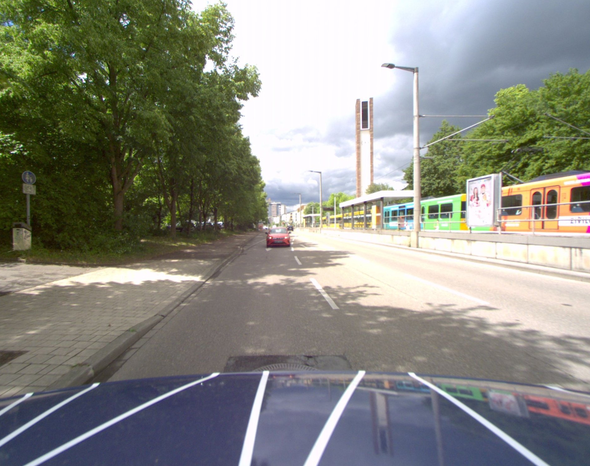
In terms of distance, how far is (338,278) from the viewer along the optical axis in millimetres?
8772

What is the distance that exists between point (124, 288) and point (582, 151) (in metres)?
27.1

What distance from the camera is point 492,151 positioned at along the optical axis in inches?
949

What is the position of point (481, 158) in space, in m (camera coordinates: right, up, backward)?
(15.52, 6.35, -25.78)

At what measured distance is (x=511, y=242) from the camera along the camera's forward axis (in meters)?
9.86

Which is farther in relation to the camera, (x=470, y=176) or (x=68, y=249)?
(x=470, y=176)

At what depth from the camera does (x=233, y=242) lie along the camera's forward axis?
26.2m

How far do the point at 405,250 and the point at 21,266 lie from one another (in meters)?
16.1

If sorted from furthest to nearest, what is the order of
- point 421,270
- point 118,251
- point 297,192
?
1. point 297,192
2. point 118,251
3. point 421,270

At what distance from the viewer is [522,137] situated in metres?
23.0

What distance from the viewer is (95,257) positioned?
1009 centimetres

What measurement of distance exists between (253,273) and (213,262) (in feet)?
8.86

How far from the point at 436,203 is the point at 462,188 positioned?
8.24m

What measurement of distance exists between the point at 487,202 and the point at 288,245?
13.2m

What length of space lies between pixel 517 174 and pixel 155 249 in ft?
84.0

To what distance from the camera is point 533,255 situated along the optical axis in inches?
359

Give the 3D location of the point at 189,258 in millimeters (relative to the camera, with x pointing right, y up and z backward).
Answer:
(-5018, -1231, -12871)

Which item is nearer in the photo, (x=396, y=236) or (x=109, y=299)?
(x=109, y=299)

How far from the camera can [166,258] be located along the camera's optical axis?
41.7 ft

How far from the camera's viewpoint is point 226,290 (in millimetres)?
7491

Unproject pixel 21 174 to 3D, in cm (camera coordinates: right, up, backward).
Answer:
(-921, 197, -853)

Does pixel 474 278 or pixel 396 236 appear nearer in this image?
pixel 474 278

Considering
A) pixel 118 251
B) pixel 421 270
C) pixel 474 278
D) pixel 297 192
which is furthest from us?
pixel 297 192
